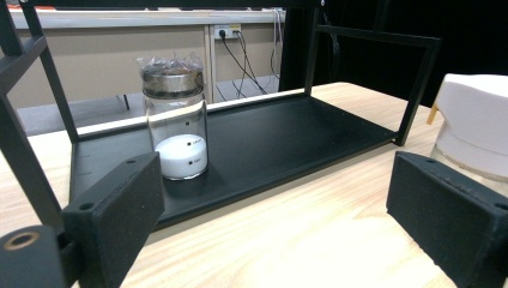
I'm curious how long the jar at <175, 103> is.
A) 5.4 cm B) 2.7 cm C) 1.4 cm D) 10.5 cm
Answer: D
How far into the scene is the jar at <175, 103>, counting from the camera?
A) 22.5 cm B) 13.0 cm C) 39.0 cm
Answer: A
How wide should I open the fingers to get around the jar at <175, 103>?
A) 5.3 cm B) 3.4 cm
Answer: A
